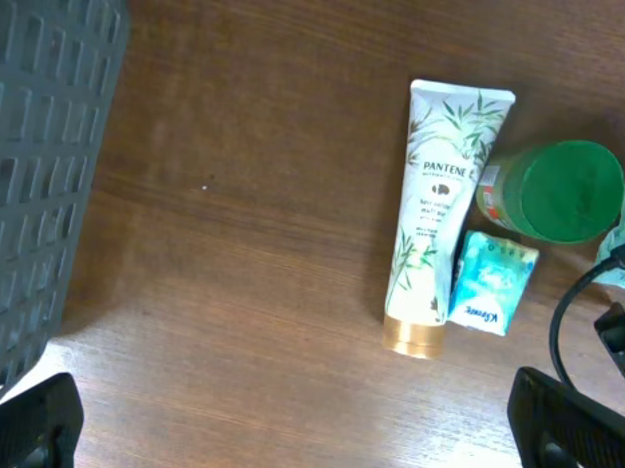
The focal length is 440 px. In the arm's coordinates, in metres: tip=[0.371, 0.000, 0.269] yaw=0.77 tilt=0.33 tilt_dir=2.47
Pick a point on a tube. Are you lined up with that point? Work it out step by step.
Tube: at (459, 112)
Spot straight below the gripper: (312, 237)
Error right in the picture ≈ 0.109 m
Error up in the picture ≈ 0.100 m
Picture right, in the arm's axes = (cos(yaw), sin(yaw)) = (cos(0.77), sin(0.77)) = (0.718, 0.696)
Picture up, in the arm's axes = (-sin(yaw), cos(yaw)) = (-0.696, 0.718)
Move = error right * picture right + error up * picture up = 0.109 * (0.718, 0.696) + 0.100 * (-0.696, 0.718) = (0.009, 0.148) m
New position = tip + move = (0.371, 0.000) + (0.009, 0.148) = (0.380, 0.148) m
Distance to move = sqrt(0.009^2 + 0.148^2) = 0.148 m
Lined up (within 0.02 m)? 0.148 >= 0.02, so no
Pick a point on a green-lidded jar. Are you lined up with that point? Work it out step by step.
Green-lidded jar: at (552, 187)
Spot straight below the gripper: (312, 237)
Error right in the picture ≈ 0.152 m
Error up in the picture ≈ 0.045 m
Picture right, in the arm's axes = (cos(yaw), sin(yaw)) = (cos(0.77), sin(0.77)) = (0.718, 0.696)
Picture up, in the arm's axes = (-sin(yaw), cos(yaw)) = (-0.696, 0.718)
Move = error right * picture right + error up * picture up = 0.152 * (0.718, 0.696) + 0.045 * (-0.696, 0.718) = (0.078, 0.138) m
New position = tip + move = (0.371, 0.000) + (0.078, 0.138) = (0.449, 0.138) m
Distance to move = sqrt(0.078^2 + 0.138^2) = 0.159 m
Lined up (within 0.02 m)? 0.159 >= 0.02, so no
